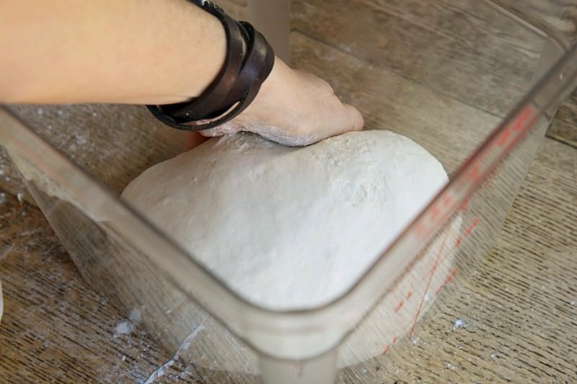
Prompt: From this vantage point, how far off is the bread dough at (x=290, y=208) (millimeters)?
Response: 704 mm

